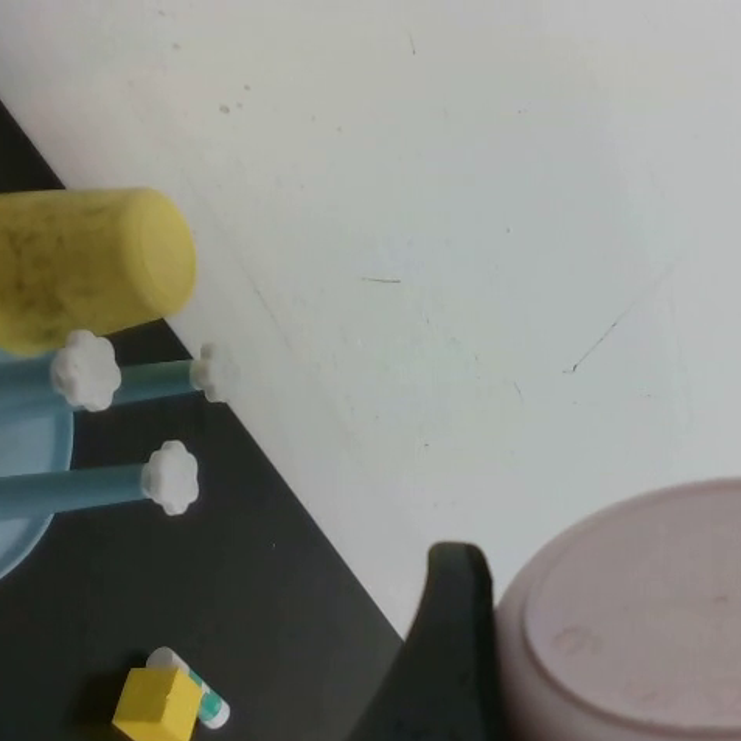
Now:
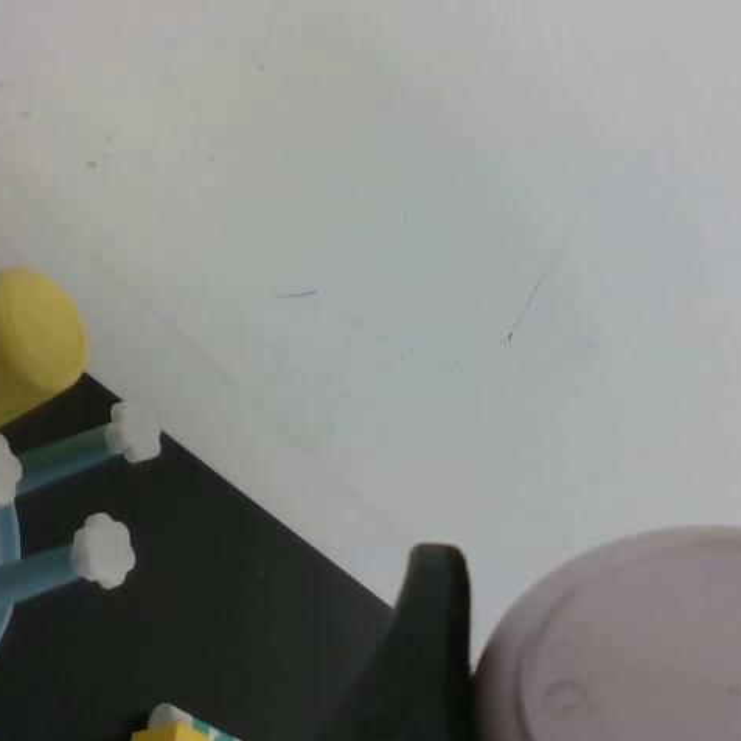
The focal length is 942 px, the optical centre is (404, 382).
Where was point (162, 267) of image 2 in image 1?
[262, 225]
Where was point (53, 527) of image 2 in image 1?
[100, 451]
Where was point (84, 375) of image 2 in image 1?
[156, 312]
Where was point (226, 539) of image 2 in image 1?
[248, 504]
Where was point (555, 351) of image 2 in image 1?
[616, 391]
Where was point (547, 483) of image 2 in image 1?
[570, 520]
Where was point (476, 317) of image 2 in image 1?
[549, 340]
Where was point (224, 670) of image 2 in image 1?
[222, 630]
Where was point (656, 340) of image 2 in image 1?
[717, 402]
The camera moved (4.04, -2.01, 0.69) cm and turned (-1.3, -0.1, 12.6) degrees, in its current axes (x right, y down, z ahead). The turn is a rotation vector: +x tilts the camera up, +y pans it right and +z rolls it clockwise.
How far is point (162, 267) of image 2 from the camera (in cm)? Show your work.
Same point in image 1: (262, 225)
Lens distortion: small
Without the rotation = (262, 225) rotated by (1.3, 0.1, -12.6) degrees = (230, 238)
Parallax in x = 230 − 162 = 68 px
Pixels from centre = 230 − 404 = -174 px
Depth = (focal length × move right − pixels from centre × move ahead) / parallax = (942 × 4.04 − (-174) × 0.69) / 68 = (3805.68 − (-120.06)) / 68 = 3925.74 / 68 = 57.7 cm
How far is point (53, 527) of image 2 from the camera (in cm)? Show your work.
Same point in image 1: (100, 451)
Lens distortion: small
Without the rotation = (100, 451) rotated by (1.3, 0.1, -12.6) degrees = (122, 494)
Parallax in x = 122 − 53 = 69 px
Pixels from centre = 122 − 404 = -282 px
Depth = (focal length × move right − pixels from centre × move ahead) / parallax = (942 × 4.04 − (-282) × 0.69) / 69 = (3805.68 − (-194.58)) / 69 = 4000.26 / 69 = 58.0 cm
